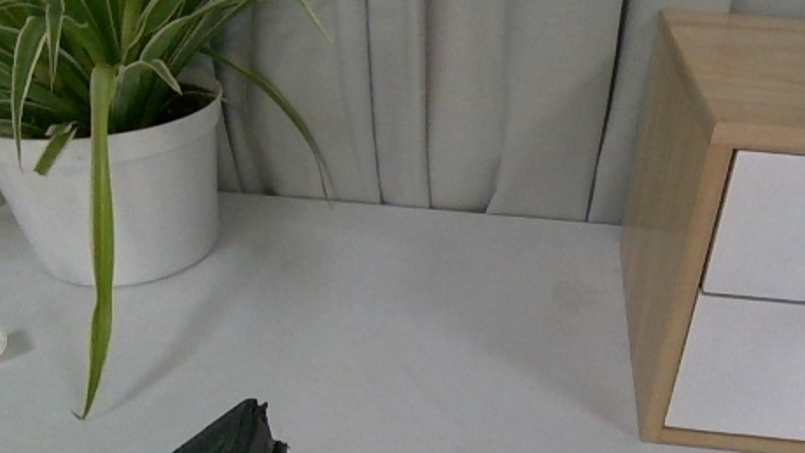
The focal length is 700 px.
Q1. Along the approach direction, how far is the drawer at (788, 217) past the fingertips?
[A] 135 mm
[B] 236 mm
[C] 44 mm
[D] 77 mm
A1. B

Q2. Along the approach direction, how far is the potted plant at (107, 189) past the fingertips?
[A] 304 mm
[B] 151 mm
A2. A

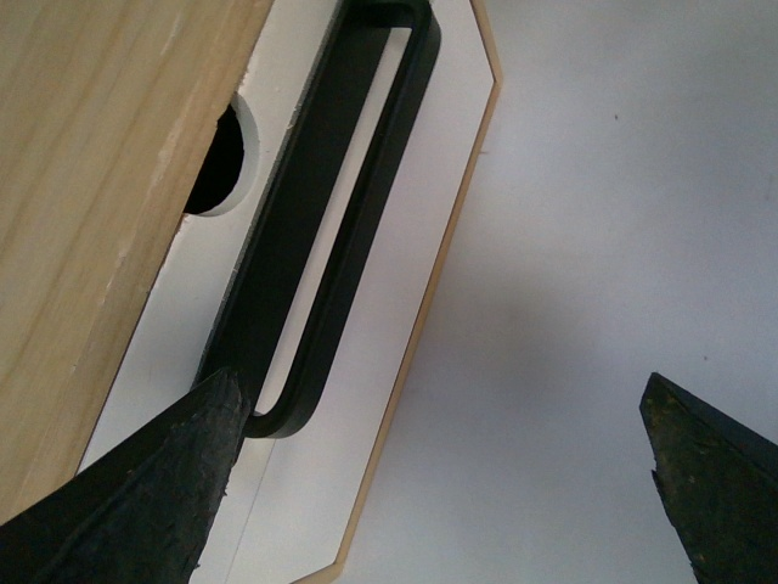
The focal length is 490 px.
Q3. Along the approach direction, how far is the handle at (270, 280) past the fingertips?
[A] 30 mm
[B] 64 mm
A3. B

